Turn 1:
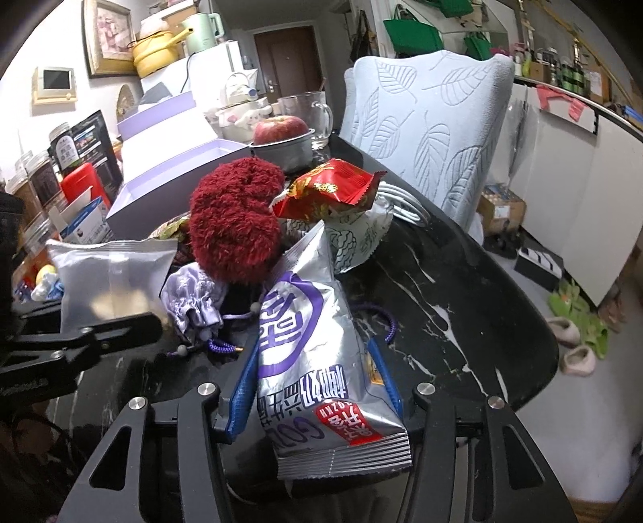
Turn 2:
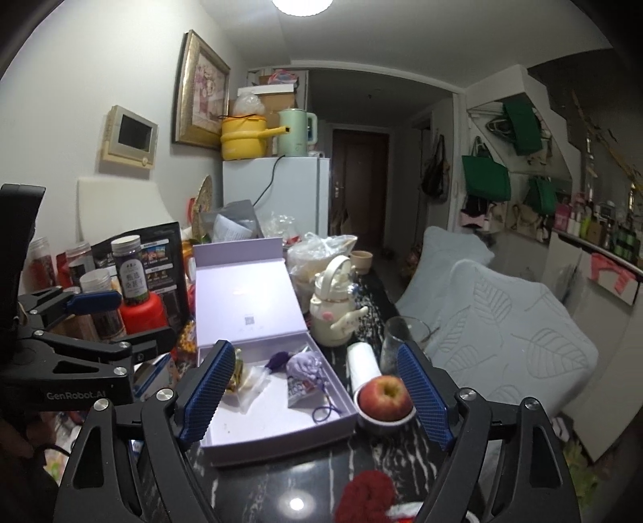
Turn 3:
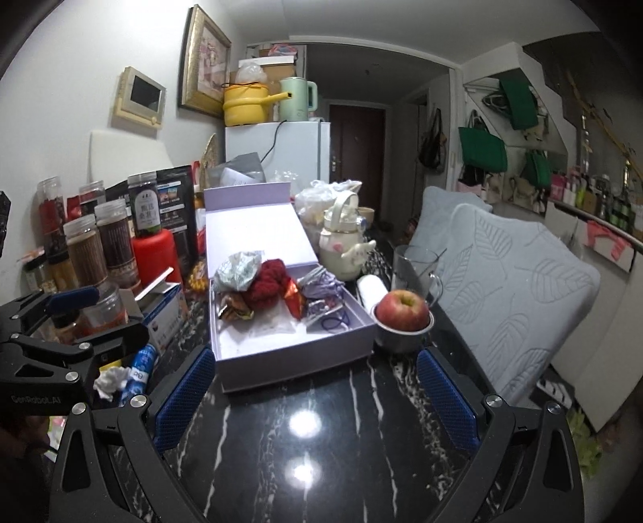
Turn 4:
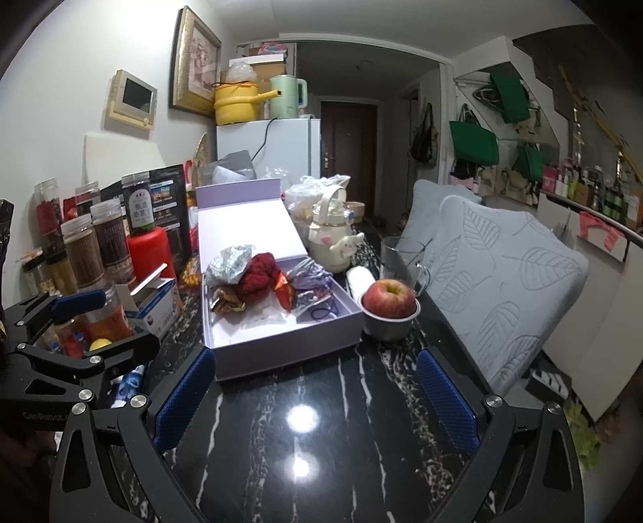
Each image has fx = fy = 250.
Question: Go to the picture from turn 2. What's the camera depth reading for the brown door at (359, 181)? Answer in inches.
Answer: Looking through the camera, the brown door at (359, 181) is about 144.4in away.

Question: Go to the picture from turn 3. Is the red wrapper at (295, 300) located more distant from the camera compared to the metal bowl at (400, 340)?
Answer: Yes.

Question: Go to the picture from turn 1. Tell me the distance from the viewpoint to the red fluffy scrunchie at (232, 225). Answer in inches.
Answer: Relative to the camera, the red fluffy scrunchie at (232, 225) sits at a depth of 5.3in.

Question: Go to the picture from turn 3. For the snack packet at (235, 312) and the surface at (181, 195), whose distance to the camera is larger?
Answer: From the camera's viewpoint, the farther of the snack packet at (235, 312) and the surface at (181, 195) is the surface at (181, 195).

